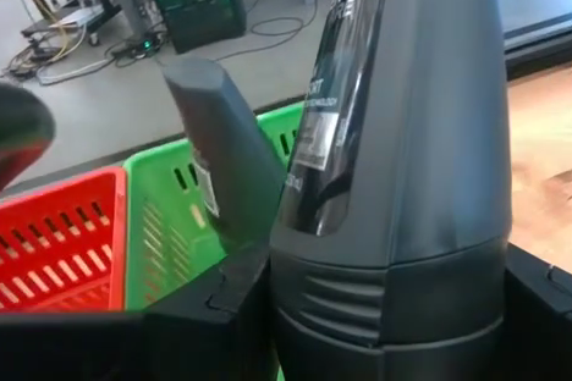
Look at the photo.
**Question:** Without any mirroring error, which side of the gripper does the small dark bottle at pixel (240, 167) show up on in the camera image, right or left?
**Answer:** left

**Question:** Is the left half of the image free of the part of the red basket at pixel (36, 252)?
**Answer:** no

